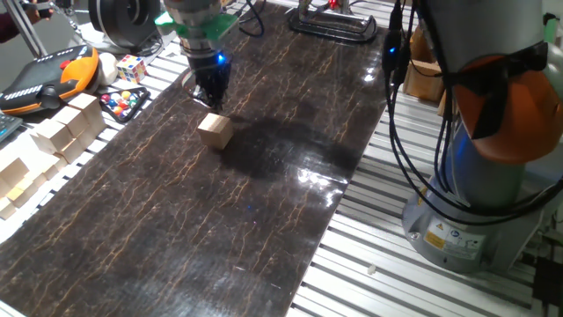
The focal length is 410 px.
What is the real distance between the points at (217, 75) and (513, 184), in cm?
60.0
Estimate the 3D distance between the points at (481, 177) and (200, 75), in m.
0.56
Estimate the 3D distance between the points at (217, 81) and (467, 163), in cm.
52.9
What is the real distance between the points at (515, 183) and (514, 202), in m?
0.03
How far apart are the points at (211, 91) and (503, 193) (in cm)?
59.5
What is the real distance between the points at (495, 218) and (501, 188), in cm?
5.3
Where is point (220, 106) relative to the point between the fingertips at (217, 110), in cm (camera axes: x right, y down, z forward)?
0.8, -0.9, -0.9
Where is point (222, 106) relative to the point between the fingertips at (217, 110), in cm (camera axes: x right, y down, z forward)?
1.2, -0.9, -1.1
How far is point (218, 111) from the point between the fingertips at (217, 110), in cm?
1.9
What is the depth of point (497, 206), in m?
0.65
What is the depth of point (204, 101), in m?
0.87
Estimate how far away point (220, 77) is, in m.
0.88
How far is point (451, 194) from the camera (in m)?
0.68
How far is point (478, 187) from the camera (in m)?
0.66
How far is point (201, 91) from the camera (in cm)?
85.7
